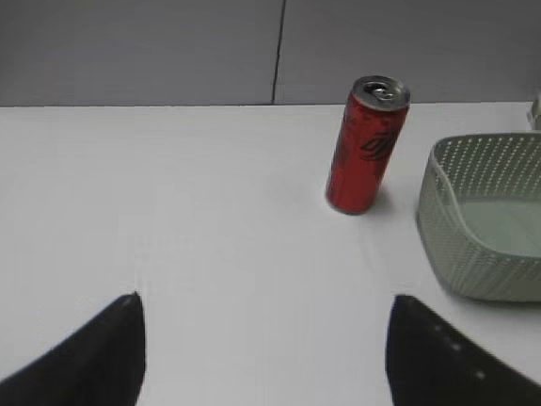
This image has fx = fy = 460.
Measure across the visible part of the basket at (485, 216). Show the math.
True size: about 16.4 cm
Opposite edges: (486, 135), (486, 300)
Apparent size = 300 - 135 = 165 px
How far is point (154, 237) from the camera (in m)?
0.48
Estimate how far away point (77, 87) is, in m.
0.60
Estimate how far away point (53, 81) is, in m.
0.59
